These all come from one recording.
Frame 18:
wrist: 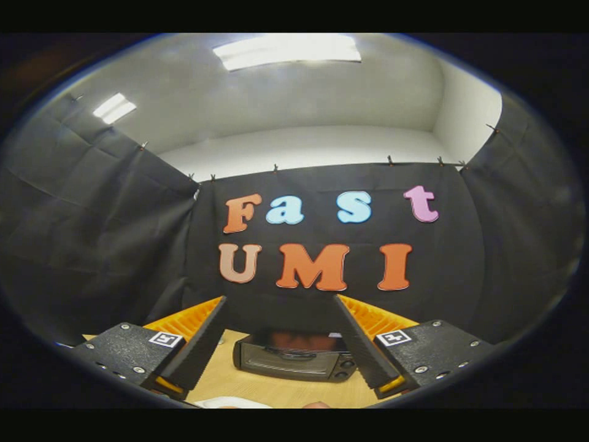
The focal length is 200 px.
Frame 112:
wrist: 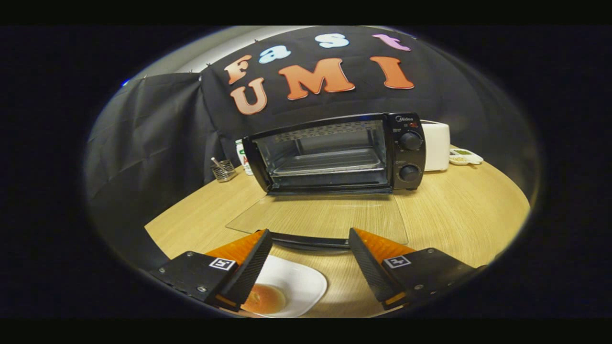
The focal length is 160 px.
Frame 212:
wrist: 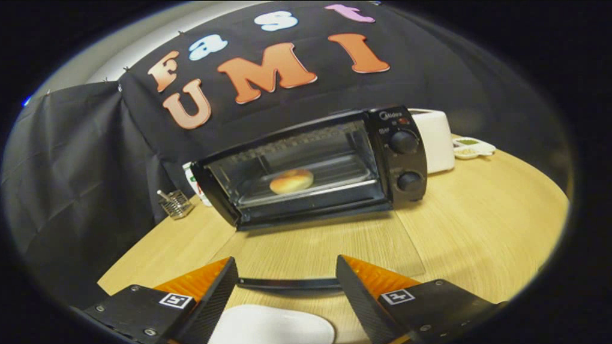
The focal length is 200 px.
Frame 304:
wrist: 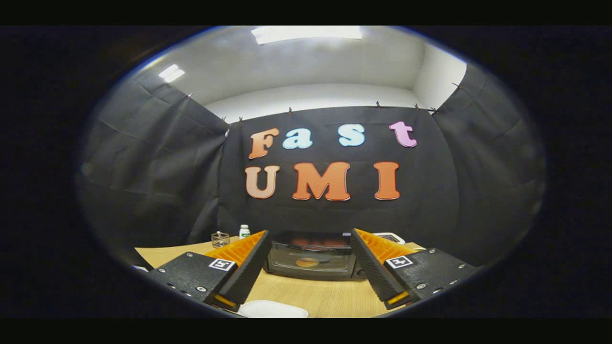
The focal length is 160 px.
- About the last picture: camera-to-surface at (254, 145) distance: 48.6 inches
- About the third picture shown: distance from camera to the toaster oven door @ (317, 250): 10.5 inches
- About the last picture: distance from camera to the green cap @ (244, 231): 27.9 inches
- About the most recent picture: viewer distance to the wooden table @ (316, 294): 14.3 inches
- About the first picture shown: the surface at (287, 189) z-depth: 49.4 inches
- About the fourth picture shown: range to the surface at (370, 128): 41.7 inches
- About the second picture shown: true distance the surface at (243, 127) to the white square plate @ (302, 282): 45.1 inches
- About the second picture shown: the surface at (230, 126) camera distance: 40.9 inches
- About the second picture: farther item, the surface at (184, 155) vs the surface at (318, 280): the surface at (184, 155)
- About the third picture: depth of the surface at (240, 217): 14.2 inches
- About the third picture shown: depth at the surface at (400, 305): 2.4 inches
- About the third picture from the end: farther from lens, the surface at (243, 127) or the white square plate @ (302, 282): the surface at (243, 127)
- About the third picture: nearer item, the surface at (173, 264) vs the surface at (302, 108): the surface at (173, 264)
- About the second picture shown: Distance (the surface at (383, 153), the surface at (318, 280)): 10.2 inches
